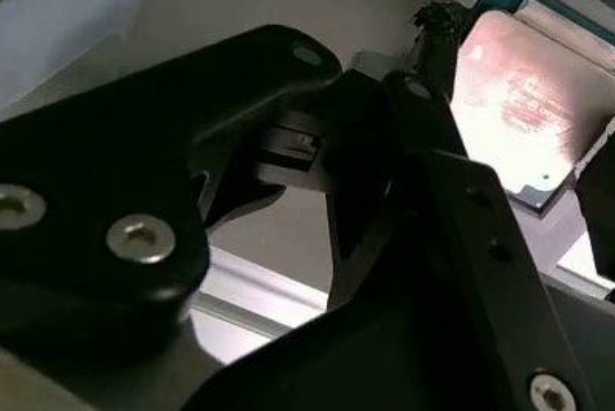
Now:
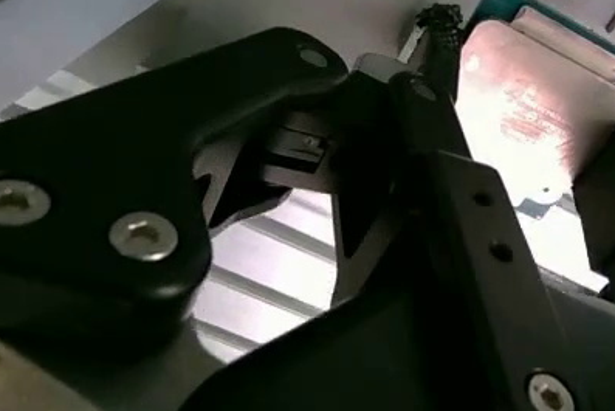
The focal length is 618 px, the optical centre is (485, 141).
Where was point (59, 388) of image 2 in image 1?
on the gripper
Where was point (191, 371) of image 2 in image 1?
on the gripper
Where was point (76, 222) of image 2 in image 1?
on the gripper
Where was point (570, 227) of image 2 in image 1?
hidden
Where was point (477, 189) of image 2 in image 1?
on the gripper
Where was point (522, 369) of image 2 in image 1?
on the gripper
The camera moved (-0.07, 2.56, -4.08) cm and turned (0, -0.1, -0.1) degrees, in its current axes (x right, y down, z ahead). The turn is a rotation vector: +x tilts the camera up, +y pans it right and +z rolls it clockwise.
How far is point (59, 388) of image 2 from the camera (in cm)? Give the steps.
Same point in image 1: it moves with the camera, so can't triangulate
Depth ≈ 5.7 cm
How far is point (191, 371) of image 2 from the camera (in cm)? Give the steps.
Same point in image 1: it moves with the camera, so can't triangulate
Depth ≈ 6.3 cm
